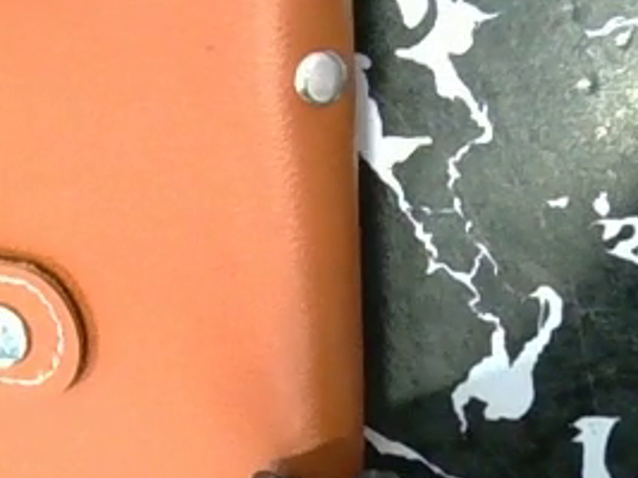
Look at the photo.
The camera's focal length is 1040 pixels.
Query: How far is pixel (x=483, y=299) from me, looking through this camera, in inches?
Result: ~5.3 in.
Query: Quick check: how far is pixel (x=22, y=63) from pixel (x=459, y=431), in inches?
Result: ~3.0 in.
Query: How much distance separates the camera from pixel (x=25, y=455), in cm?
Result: ~16.2 cm.
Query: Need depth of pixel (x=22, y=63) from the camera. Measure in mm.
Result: ~143 mm.
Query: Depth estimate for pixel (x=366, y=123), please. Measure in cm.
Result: ~13.8 cm.
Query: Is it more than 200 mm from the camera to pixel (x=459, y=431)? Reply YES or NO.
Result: NO.
